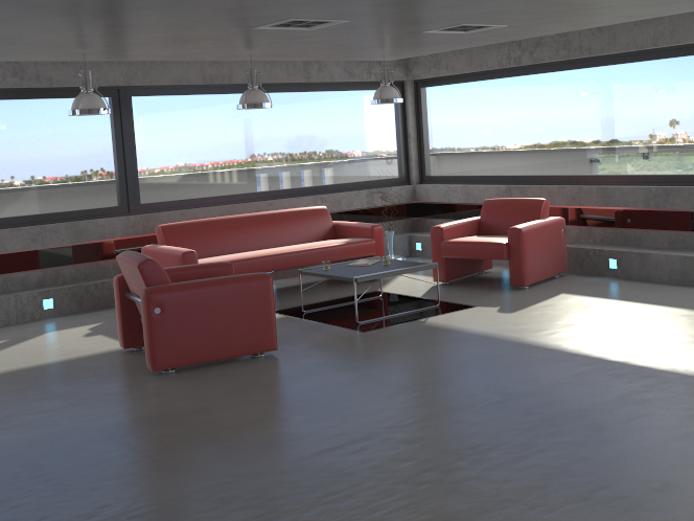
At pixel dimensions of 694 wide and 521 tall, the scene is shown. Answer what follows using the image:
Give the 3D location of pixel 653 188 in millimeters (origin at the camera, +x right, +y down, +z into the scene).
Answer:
(3344, -779, 9947)

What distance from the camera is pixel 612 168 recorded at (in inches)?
417

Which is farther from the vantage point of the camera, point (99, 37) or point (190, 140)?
point (190, 140)

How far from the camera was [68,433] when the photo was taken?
5891 mm

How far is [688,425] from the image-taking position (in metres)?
5.16

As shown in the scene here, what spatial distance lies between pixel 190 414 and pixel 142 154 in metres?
5.59

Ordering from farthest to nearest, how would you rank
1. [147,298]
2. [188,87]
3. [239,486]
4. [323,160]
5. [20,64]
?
[323,160]
[188,87]
[20,64]
[147,298]
[239,486]

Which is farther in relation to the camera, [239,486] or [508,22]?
[508,22]

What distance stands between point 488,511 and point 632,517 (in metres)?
0.63

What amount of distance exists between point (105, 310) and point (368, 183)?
4.25 m

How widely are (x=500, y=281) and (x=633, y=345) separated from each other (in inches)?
132

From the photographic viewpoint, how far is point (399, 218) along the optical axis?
43.2 ft

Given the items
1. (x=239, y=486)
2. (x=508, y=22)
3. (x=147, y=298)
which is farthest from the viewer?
(x=508, y=22)

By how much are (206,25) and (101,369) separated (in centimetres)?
284

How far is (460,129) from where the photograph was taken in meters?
12.6

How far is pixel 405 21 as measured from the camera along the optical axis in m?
7.59

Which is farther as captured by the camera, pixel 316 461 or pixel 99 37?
pixel 99 37

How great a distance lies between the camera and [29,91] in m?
10.1

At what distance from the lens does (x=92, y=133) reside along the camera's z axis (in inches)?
419

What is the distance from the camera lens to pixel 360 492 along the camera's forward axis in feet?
15.0

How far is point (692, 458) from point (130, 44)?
5784 millimetres

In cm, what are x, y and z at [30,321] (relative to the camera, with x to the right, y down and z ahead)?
(-331, 63, 990)

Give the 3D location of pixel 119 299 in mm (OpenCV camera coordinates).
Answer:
(-1923, 328, 7976)
